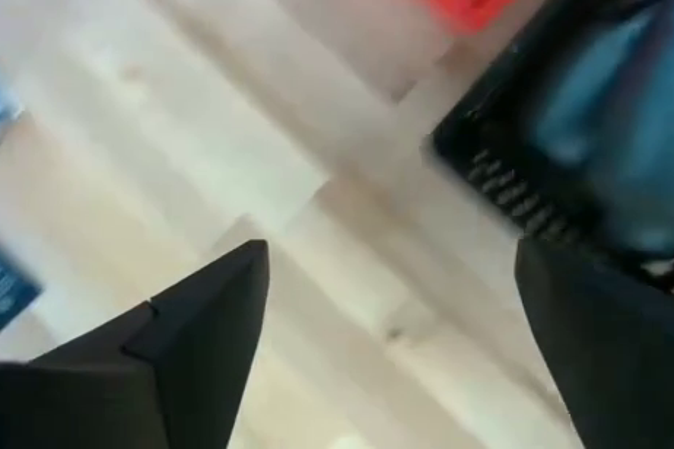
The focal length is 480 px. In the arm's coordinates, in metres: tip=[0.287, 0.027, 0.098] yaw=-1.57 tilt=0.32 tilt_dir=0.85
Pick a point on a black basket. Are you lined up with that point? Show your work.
Black basket: at (533, 191)
Going straight down, the gripper lands at: (438, 191)
Offset right in the image ~ 0.038 m
Offset up in the image ~ 0.003 m
Image right, in the arm's axes = (cos(yaw), sin(yaw)) = (cos(-1.57), sin(-1.57)) = (0.001, -1.000)
Image up, in the arm's axes = (-sin(yaw), cos(yaw)) = (1.000, 0.001)
Move = offset right * image right + offset up * image up = 0.038 * (0.001, -1.000) + 0.003 * (1.000, 0.001) = (0.003, -0.038) m
Target = tip + move = (0.287, 0.027) + (0.003, -0.038) = (0.290, -0.011) m
Length of the move = sqrt(0.003**2 + (-0.038)**2) = 0.038 m
Lined up (within 0.02 m)? 0.038 >= 0.02, so no
